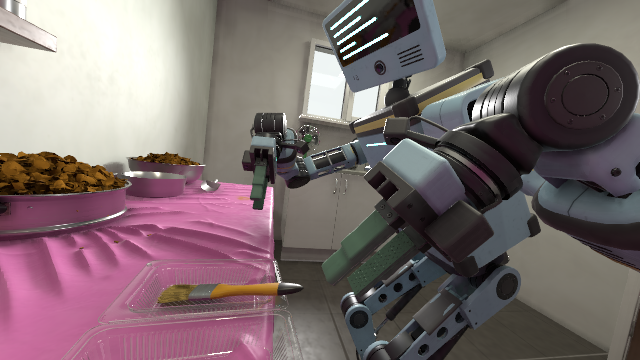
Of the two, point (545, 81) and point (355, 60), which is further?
point (355, 60)

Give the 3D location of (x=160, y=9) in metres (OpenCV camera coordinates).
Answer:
(-0.887, -0.949, 1.271)

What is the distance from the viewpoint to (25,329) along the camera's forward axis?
0.224 meters

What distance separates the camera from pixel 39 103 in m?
0.686

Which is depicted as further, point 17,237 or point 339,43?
point 339,43

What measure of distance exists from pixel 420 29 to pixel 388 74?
0.442 ft

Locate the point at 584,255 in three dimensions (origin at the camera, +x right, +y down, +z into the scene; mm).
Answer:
(1833, 523, 1583)

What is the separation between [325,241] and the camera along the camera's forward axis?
2109 mm

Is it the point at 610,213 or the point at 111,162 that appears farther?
the point at 111,162

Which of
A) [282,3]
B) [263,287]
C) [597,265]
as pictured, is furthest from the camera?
[282,3]

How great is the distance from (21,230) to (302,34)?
262.9cm

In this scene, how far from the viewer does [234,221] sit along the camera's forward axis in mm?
650

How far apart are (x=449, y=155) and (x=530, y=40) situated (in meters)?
2.930

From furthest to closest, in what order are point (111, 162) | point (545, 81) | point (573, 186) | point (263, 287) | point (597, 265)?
point (597, 265)
point (111, 162)
point (263, 287)
point (573, 186)
point (545, 81)

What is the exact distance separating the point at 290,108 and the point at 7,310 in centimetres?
242.3

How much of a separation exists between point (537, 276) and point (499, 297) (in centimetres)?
182.0

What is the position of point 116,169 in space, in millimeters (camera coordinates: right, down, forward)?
(-943, -49, 1059)

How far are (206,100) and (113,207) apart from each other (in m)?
2.030

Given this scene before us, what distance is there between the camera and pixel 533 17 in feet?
6.841

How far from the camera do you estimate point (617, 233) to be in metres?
0.150

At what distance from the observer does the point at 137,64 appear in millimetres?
1125

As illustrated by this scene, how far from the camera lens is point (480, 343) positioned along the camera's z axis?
1.364 m

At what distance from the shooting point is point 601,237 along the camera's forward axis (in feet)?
0.527
